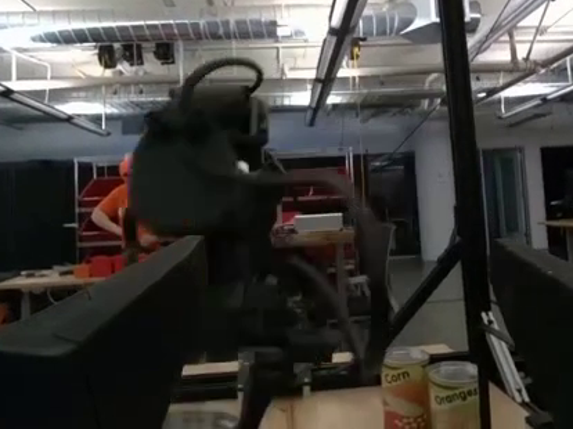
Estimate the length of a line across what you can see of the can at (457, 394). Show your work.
Actual size ≈ 5.5 cm
Edge pixels: (429, 396), (477, 394)
Apparent size = √((477 − 429)² + (396 − 394)²) = 48 px
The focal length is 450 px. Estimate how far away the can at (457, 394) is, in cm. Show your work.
Distance from the camera = focal length × actual size ÷ apparent size = 450 × 5.5 ÷ 48 = 51.6 cm
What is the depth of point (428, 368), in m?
0.554
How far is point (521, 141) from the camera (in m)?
5.022
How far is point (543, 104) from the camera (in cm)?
511.9
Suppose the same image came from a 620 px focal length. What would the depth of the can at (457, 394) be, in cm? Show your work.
Distance from the camera = focal length × actual size ÷ apparent size = 620 × 5.5 ÷ 48 = 71.0 cm
